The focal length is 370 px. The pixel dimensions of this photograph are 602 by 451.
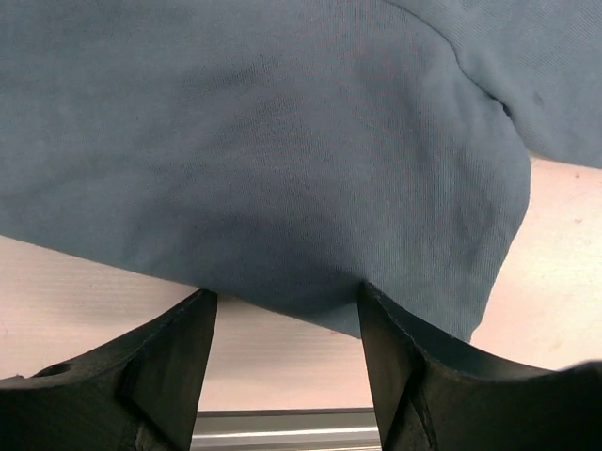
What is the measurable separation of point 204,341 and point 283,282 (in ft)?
0.122

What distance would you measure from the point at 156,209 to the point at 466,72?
0.381 feet

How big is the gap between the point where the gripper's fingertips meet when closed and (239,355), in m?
0.045

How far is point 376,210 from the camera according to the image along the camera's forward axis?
0.142 meters

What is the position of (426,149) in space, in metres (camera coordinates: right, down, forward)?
(0.043, -0.029, 0.133)

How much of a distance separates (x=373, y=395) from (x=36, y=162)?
133mm

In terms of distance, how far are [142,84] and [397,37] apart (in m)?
0.080

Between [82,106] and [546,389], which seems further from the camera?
[82,106]

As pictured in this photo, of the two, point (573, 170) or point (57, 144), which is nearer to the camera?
point (57, 144)

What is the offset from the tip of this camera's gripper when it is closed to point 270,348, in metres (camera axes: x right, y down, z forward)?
(-0.009, 0.030, 0.019)

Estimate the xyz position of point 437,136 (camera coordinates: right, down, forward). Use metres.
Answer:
(0.047, -0.033, 0.131)

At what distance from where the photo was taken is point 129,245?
0.437ft

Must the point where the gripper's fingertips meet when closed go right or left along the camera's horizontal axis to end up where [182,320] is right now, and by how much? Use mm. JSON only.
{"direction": "left", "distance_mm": 28}

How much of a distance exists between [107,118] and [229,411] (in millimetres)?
147

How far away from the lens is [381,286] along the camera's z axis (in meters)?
0.157

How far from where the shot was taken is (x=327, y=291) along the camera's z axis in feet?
0.501

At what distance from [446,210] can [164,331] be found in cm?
11.1

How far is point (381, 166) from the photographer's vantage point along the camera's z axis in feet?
0.439

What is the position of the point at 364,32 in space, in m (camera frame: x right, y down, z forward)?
(0.018, -0.061, 0.112)

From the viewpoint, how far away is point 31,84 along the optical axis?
106mm

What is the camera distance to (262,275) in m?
0.145

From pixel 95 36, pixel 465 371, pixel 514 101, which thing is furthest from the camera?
pixel 514 101

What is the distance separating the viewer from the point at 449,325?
0.170m

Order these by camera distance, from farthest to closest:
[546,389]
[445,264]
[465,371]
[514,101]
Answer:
[445,264] → [514,101] → [465,371] → [546,389]

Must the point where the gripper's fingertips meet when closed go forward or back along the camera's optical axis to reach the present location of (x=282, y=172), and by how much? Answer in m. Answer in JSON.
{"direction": "back", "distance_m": 0.019}

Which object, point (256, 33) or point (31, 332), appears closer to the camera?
point (256, 33)

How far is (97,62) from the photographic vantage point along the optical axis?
0.346 ft
